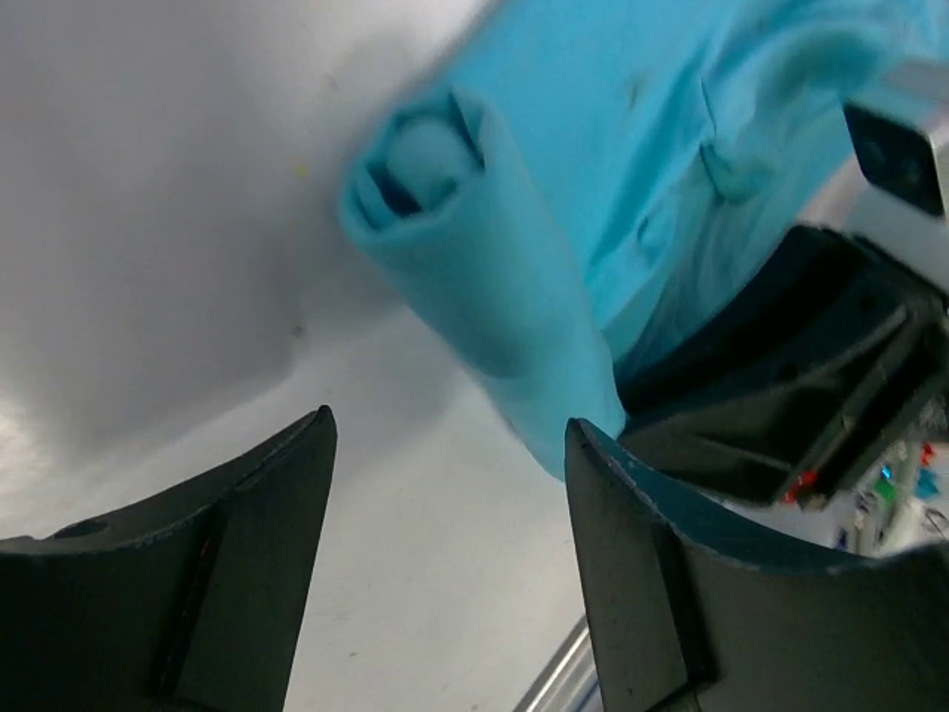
Q1. how much left or right till im lined up with the teal cloth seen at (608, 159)
Use mm. Answer in a sentence.
A1. The side-to-side move that centers the gripper on the teal cloth is 51 millimeters to the right.

Q2. Question for the scene: gripper goes 50 millimeters ahead in its facing direction — is the teal cloth still beyond it? Answer yes or no.
A2. Yes

